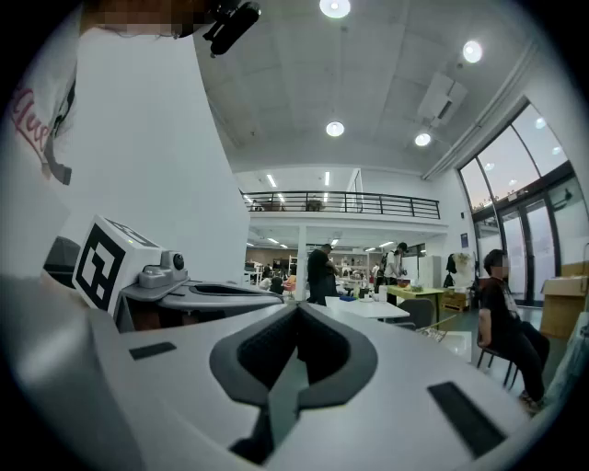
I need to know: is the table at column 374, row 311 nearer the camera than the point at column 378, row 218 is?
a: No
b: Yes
b
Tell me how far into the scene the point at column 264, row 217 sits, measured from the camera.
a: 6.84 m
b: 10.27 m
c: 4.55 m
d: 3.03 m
c
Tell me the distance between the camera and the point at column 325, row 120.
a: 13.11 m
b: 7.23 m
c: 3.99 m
c
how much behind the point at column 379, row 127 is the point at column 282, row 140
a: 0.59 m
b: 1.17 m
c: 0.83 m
b
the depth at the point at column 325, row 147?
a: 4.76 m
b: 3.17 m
a
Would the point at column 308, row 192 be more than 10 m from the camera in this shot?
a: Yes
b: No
b
